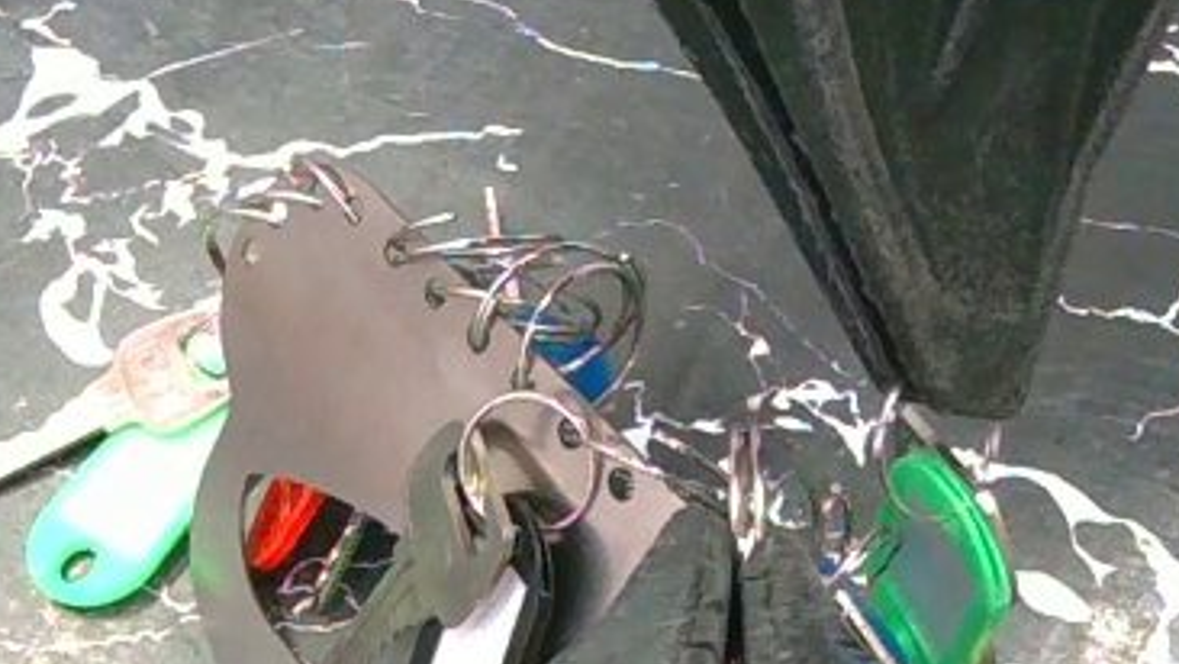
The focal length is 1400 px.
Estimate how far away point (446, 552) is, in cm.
17.7
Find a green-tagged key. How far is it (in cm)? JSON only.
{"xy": [114, 520], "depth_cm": 22.2}
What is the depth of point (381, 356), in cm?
19.0
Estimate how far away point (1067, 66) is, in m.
0.139
